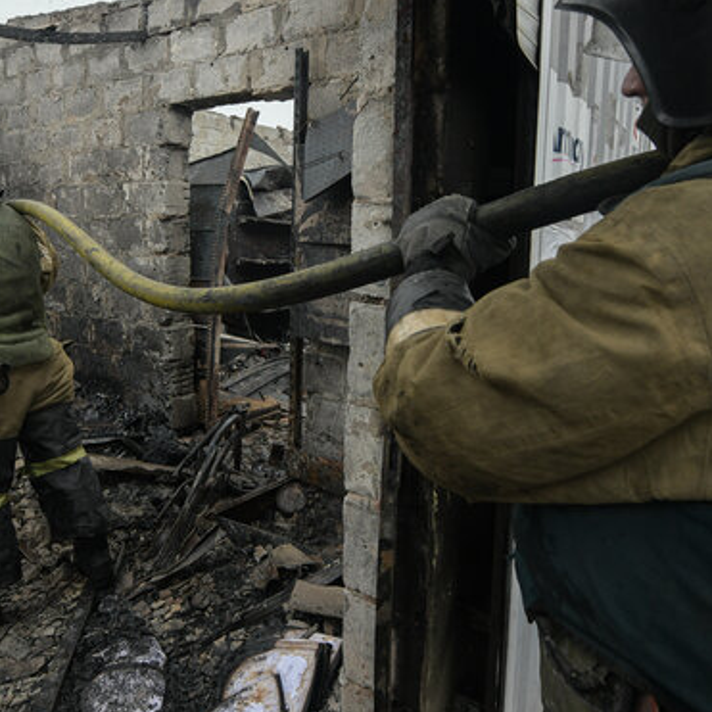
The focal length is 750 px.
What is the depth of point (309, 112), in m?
2.633
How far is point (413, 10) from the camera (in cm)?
109.3
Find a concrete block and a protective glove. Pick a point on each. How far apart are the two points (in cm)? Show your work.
Concrete block: at (359, 640), depth ≈ 137.1 cm
Protective glove: at (450, 238), depth ≈ 95.0 cm
Gap in the image plane ≈ 71.8 cm
Depth gap = 137.1 - 95.0 = 42.1 cm
Straight-line distance = √(gap in the image plane² + depth gap²) = √(71.8² + 42.1²) = 83.2 cm
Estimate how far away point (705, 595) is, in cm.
68.5
